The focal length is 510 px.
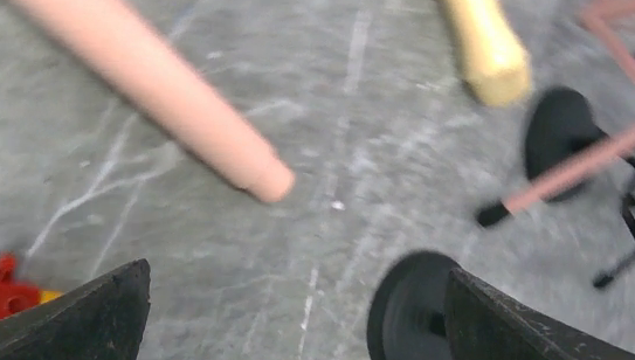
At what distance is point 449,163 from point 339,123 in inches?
4.63

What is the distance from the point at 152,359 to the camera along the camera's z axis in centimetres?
27.6

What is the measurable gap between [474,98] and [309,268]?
0.21 meters

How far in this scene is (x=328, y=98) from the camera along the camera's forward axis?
345 millimetres

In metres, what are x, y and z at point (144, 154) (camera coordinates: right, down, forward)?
(-0.094, -0.013, 0.274)

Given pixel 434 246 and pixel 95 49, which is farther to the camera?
pixel 434 246

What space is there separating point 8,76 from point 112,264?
0.10 m

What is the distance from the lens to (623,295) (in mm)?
614

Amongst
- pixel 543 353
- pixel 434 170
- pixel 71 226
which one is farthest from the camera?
pixel 434 170

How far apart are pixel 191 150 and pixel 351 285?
155 mm

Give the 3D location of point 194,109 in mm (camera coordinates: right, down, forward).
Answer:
(-62, -36, 259)

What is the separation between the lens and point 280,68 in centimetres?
32.4

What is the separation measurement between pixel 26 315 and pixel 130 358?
0.04m

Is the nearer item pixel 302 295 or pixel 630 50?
pixel 302 295

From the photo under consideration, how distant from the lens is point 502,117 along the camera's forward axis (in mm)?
459

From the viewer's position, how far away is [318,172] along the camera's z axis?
0.34m

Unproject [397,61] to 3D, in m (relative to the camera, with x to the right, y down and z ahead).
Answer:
(0.059, -0.088, 0.382)

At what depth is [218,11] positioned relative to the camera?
29.9cm

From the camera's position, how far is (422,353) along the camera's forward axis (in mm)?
383

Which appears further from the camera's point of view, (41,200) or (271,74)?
(271,74)

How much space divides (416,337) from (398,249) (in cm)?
6.8

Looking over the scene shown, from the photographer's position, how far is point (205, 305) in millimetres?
294

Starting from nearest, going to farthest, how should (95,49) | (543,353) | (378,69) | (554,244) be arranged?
(543,353)
(95,49)
(378,69)
(554,244)
